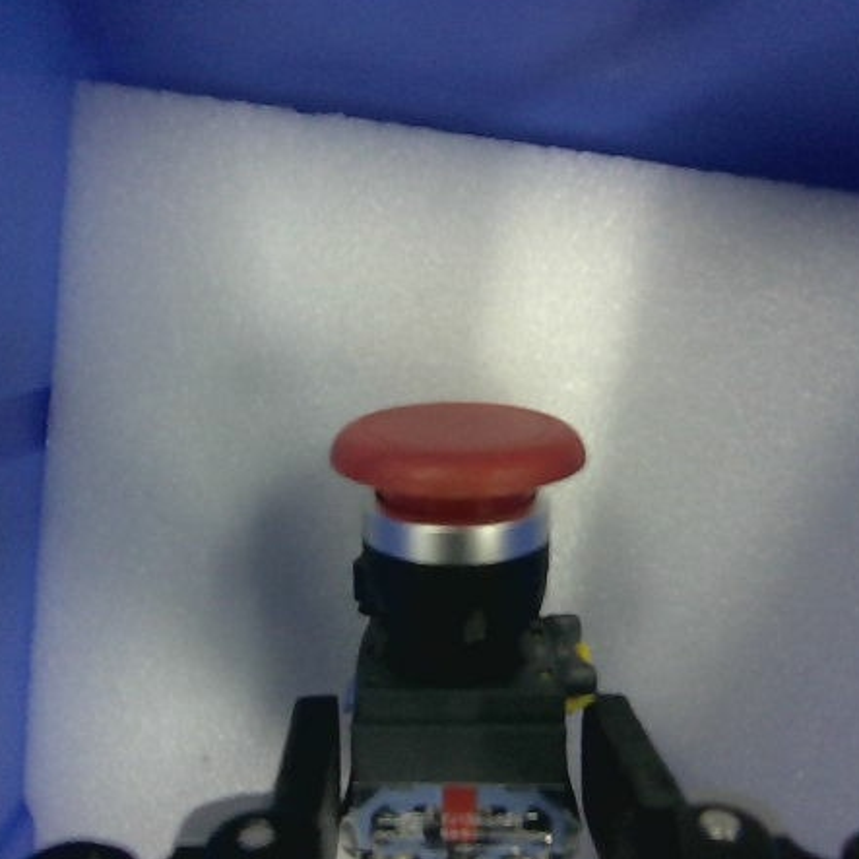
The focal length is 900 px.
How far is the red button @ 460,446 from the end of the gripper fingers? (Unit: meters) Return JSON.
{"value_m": 0.062}

